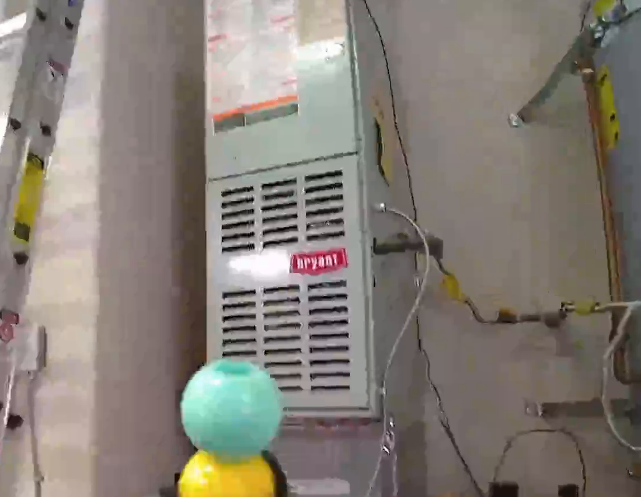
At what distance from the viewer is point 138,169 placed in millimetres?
1514

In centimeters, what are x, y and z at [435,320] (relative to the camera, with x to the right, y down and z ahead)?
(35.4, 20.9, 176.7)

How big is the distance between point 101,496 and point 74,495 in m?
0.07

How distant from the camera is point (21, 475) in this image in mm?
1205

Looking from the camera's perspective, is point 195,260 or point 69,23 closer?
point 69,23

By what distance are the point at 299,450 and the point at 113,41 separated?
3.725 ft

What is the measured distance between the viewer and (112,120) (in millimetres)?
1428

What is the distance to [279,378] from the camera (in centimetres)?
110.8

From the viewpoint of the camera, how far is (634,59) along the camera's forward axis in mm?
1316

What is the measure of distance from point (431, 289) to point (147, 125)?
96.1 centimetres

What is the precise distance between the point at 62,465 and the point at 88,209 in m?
0.62

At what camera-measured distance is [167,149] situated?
1678 mm

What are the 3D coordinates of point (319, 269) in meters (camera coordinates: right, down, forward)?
(0.003, 0.035, 1.142)

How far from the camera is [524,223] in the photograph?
5.872 feet

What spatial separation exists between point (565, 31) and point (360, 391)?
144.6 cm

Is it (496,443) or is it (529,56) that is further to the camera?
(529,56)

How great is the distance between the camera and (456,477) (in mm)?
1647

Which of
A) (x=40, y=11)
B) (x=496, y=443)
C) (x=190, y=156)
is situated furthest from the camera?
(x=190, y=156)

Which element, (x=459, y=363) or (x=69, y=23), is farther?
(x=459, y=363)

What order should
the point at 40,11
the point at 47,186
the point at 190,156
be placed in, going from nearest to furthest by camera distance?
the point at 40,11, the point at 47,186, the point at 190,156

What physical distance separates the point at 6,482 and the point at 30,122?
0.86 metres

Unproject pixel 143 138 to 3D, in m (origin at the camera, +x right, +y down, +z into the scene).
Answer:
(-0.477, -0.315, 1.559)

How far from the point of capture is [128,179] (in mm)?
1464
